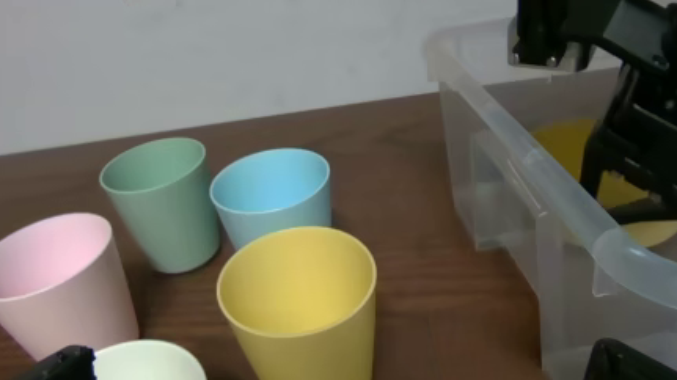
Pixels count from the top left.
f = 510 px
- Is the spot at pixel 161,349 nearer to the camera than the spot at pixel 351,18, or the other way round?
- The spot at pixel 161,349
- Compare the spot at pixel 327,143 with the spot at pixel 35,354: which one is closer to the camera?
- The spot at pixel 35,354
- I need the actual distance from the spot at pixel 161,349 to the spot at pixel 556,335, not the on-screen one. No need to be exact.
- Roughly 181mm
